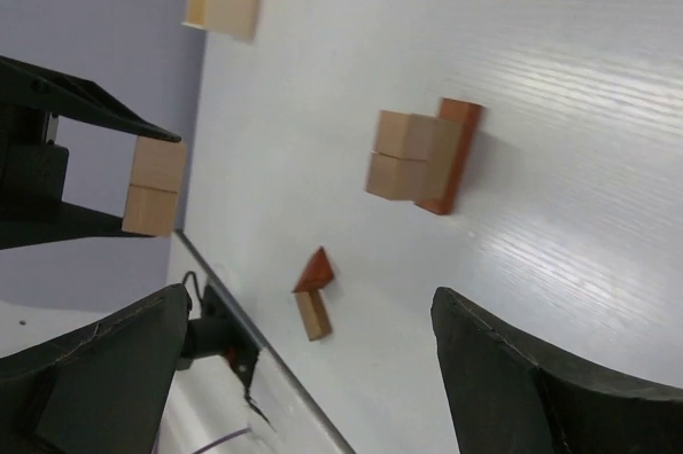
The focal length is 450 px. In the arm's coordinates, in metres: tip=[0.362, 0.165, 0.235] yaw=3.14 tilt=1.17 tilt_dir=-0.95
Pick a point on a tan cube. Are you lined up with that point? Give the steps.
Tan cube: at (393, 179)
Spot straight below the gripper: (608, 263)
Gap right in the image ≈ -0.107 m
Gap up in the image ≈ 0.056 m
Image right, in the arm's axes = (cos(yaw), sin(yaw)) = (cos(3.14), sin(3.14)) = (-1.000, 0.002)
Image up, in the arm's axes = (-sin(yaw), cos(yaw)) = (-0.002, -1.000)
Move = gap right × image right + gap up × image up = -0.107 × (-1.000, 0.002) + 0.056 × (-0.002, -1.000) = (0.107, -0.056) m
Target = tip + move = (0.362, 0.165) + (0.107, -0.056) = (0.469, 0.109) m
Distance to move = √(0.107² + (-0.056)²) = 0.121 m
Lined up (within 0.02 m)? 0.121 ≥ 0.02, so no
